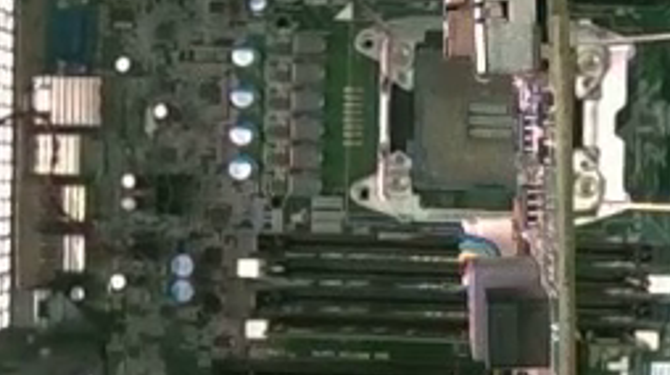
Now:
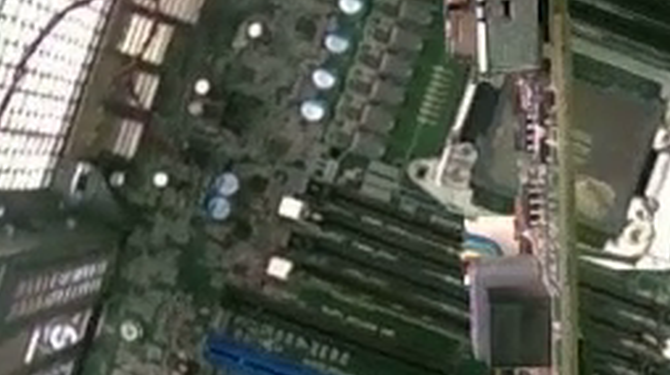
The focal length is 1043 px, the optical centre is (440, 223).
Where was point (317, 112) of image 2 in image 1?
[245, 168]
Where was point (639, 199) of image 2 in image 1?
[580, 151]
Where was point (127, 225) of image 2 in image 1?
[103, 334]
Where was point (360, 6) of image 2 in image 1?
[253, 55]
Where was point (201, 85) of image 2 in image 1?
[127, 180]
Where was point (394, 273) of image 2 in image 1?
[369, 297]
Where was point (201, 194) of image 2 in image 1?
[162, 282]
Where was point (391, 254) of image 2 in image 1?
[361, 281]
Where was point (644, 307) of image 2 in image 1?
[617, 252]
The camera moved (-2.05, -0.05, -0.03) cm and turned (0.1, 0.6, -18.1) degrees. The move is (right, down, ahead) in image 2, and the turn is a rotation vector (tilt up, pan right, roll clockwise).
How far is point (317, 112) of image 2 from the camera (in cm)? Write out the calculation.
Same point in image 1: (245, 168)
Lens distortion: small
With the camera's turn undone = (245, 168) rotated by (-0.1, -0.6, 18.1) degrees = (260, 110)
Shift in x = 260 - 317 = -57 px
Pixels from centre = 260 - 440 = -180 px
Depth = (focal length * move right - pixels from centre * move ahead) / shift = (1043 * (-2.05) - (-180) * (-0.03)) / (-57) = (-2138.15 - 5.4) / (-57) = -2143.55 / (-57) = 37.6 cm
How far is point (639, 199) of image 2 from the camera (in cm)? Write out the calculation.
Same point in image 1: (580, 151)
Lens distortion: small
With the camera's turn undone = (580, 151) rotated by (-0.1, -0.6, 18.1) degrees = (584, 198)
Shift in x = 584 - 639 = -55 px
Pixels from centre = 584 - 440 = 144 px
Depth = (focal length * move right - pixels from centre * move ahead) / shift = (1043 * (-2.05) - 144 * (-0.03)) / (-55) = (-2138.15 - (-4.32)) / (-55) = -2133.83 / (-55) = 38.8 cm
